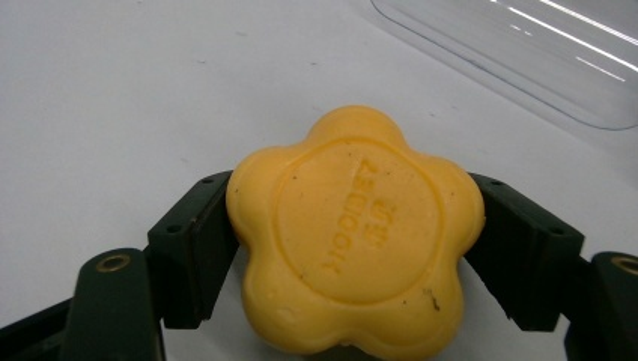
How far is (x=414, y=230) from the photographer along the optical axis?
0.06m

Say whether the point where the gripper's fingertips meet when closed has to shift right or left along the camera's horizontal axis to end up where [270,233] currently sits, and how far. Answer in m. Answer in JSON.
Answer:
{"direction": "left", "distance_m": 0.020}

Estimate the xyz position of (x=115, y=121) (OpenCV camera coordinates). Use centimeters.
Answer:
(-7.8, -2.3, 12.4)

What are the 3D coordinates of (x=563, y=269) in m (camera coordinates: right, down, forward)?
(0.049, 0.018, 0.065)

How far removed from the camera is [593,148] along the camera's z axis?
0.12m

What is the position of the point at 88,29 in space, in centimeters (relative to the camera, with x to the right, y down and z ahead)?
(-10.2, -6.7, 14.4)

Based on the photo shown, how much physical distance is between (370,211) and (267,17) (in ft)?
0.40

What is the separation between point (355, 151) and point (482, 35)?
4.63 inches

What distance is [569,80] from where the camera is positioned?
13.5cm

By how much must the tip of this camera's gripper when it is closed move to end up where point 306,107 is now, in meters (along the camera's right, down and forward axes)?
(-0.014, -0.035, 0.016)

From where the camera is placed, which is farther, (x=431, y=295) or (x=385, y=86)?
(x=385, y=86)

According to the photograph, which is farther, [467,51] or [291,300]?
[467,51]

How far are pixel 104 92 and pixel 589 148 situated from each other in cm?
18.9

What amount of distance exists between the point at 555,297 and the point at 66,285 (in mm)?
131

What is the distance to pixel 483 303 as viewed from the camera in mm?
100

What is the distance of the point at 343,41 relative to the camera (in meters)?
0.14

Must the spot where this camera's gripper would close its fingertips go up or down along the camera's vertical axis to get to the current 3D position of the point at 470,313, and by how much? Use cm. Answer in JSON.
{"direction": "down", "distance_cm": 3.4}

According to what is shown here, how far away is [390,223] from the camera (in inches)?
2.53

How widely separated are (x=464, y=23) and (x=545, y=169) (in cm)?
7.6

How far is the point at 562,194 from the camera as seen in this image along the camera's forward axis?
0.376 ft

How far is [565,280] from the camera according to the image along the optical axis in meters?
0.07

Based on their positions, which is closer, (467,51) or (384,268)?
(384,268)

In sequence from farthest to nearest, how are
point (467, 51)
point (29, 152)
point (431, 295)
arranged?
point (467, 51) > point (29, 152) > point (431, 295)

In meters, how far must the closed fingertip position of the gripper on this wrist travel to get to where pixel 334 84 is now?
0.05

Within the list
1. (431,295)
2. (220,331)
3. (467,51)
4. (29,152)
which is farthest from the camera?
(467,51)

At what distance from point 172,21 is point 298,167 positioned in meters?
0.12

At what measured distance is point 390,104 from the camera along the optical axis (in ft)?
0.42
